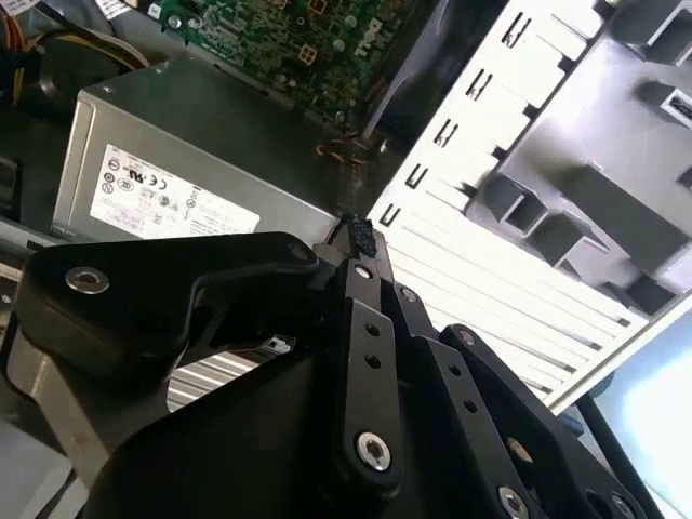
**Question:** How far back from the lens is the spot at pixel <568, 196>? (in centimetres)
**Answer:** approx. 36.6 centimetres

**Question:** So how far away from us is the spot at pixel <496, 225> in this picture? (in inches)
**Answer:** approx. 15.3 inches

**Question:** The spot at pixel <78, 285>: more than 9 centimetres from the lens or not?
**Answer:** nope

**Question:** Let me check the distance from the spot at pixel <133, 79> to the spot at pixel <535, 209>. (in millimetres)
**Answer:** approx. 298 millimetres

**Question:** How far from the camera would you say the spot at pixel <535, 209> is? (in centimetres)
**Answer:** approx. 34.5 centimetres

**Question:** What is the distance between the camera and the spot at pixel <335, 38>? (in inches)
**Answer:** approx. 11.9 inches

